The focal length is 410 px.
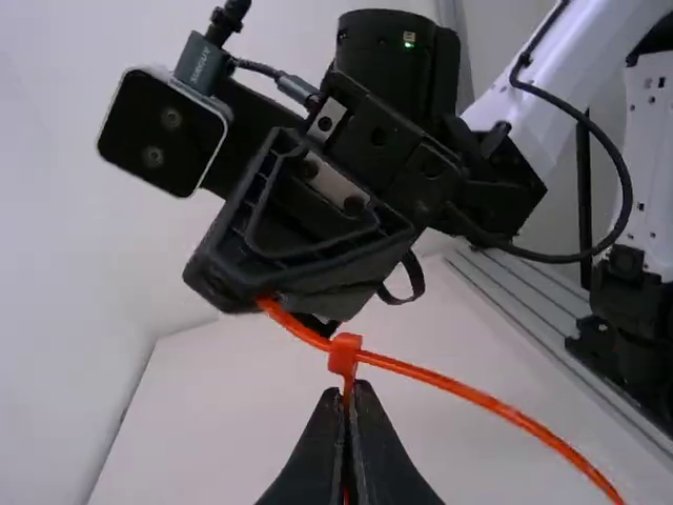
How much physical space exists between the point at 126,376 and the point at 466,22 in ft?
3.038

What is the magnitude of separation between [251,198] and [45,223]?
0.740m

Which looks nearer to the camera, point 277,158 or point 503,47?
point 277,158

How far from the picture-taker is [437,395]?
1.863ft

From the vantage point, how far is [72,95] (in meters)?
0.728

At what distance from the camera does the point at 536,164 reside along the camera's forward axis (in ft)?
0.883

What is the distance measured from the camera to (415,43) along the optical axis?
8.48 inches

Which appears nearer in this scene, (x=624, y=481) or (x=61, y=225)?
(x=624, y=481)

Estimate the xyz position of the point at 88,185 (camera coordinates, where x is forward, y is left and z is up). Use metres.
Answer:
(0.786, 0.496, 0.137)

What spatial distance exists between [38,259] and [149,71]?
63.3cm

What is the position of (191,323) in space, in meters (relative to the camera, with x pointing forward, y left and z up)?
(0.934, 0.350, -0.153)

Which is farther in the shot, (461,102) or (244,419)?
(461,102)

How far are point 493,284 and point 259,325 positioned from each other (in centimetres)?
47.8

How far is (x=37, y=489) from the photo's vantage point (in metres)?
0.497

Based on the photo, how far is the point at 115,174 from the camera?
78.9 cm

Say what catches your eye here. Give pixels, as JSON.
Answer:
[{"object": "strap", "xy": [452, 391]}]

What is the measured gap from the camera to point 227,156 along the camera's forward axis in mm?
183

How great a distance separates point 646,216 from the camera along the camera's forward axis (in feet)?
1.206
